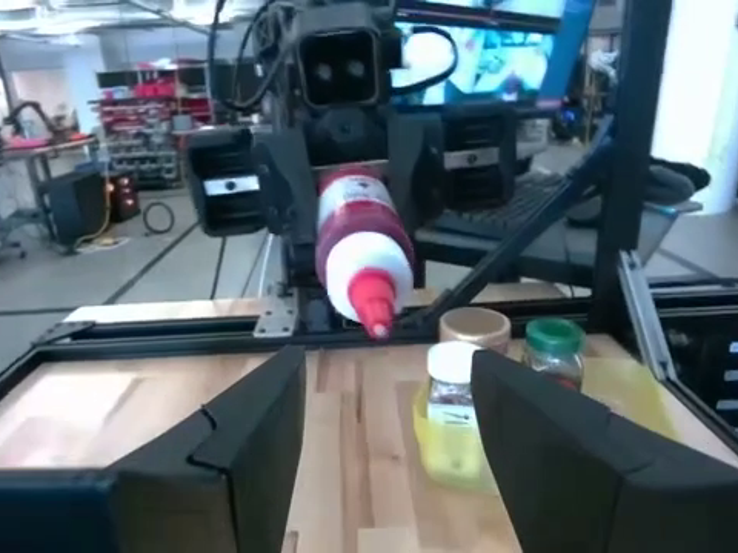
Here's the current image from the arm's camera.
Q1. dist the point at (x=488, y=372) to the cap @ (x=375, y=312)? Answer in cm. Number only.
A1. 5.5

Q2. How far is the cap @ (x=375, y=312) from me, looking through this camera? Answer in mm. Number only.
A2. 146

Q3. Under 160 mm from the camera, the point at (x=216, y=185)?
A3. No

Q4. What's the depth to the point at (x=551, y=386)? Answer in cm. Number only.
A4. 8.6

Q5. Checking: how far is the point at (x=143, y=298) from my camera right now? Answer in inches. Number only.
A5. 115.6

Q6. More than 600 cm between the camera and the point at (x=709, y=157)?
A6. No

